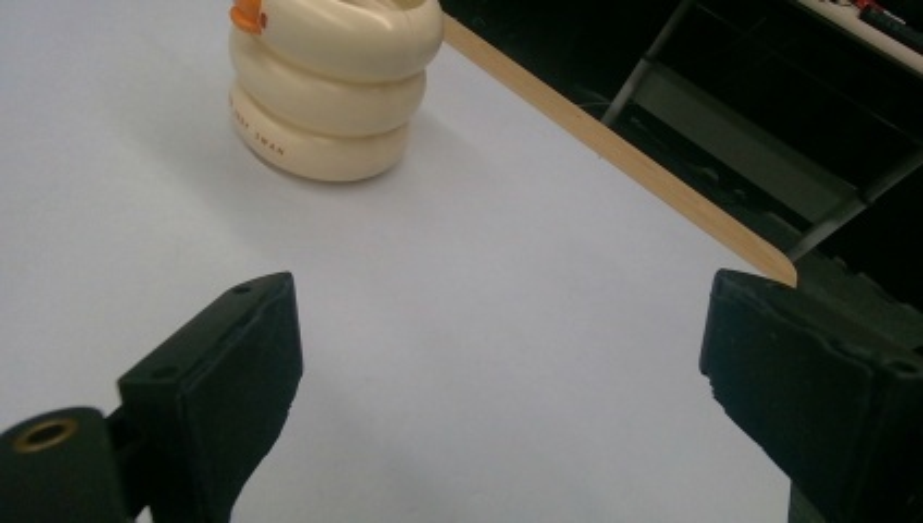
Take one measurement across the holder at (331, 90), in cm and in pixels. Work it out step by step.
Physical size ≈ 10.2 cm
Edge pixels: (229, 91), (423, 91)
Size in the image = 423 - 229 = 194 px
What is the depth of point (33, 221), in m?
0.196
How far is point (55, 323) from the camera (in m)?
0.176
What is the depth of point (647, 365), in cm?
27.5
